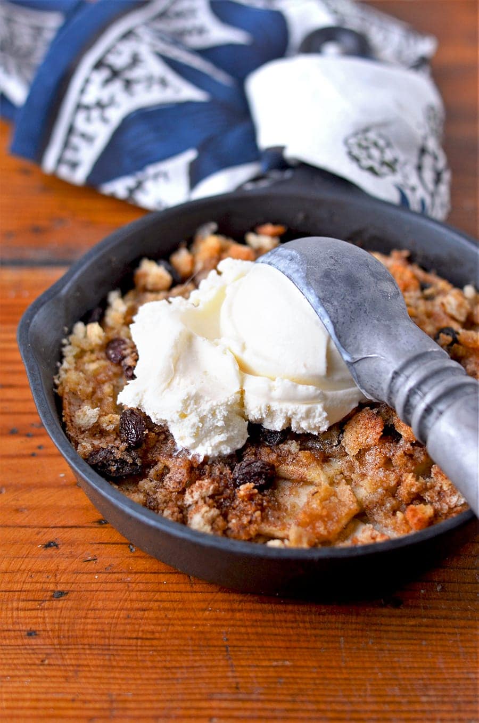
What is the true 3D distance from the scoop of ice cream @ 238,361 to the skillet handle @ 304,181 in cm? Roughly is fine. -> 13
narrower than 3 cm, the scoop of ice cream @ 238,361? -> No
I want to know how far the scoop of ice cream @ 238,361 is from the camera. Report lengths in cm. Roughly is fine. -> 35
Distance from camera: which is greater, the skillet handle @ 304,181 or the dark raisin @ 114,462? -> skillet handle
Along whichever side is longest, how long is the dark raisin @ 114,462 in cm? Roughly is fine. -> 2
